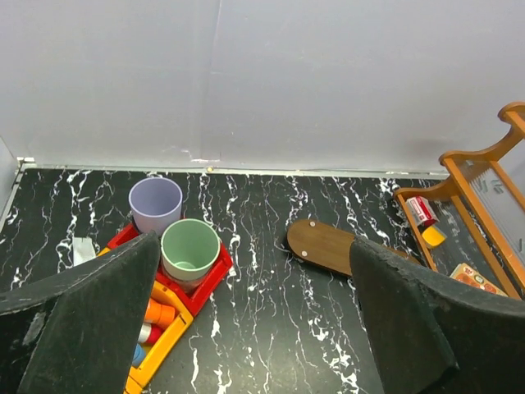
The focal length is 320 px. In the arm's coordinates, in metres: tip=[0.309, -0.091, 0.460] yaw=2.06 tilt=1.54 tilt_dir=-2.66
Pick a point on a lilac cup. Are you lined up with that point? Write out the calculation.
Lilac cup: at (155, 203)
Going straight down, the gripper lands at: (194, 387)
Offset right in the picture ~ -0.102 m
Offset up in the picture ~ 0.246 m
Picture right, in the arm's axes = (cos(yaw), sin(yaw)) = (cos(2.06), sin(2.06)) = (-0.470, 0.883)
Picture up, in the arm's axes = (-sin(yaw), cos(yaw)) = (-0.883, -0.470)
Move = offset right * picture right + offset up * picture up = -0.102 * (-0.470, 0.883) + 0.246 * (-0.883, -0.470) = (-0.169, -0.206) m
Goal = tip + move = (0.309, -0.091) + (-0.169, -0.206) = (0.140, -0.297) m
Distance to move = sqrt((-0.169)**2 + (-0.206)**2) = 0.266 m
Lined up (within 0.02 m)? 0.266 >= 0.02, so no
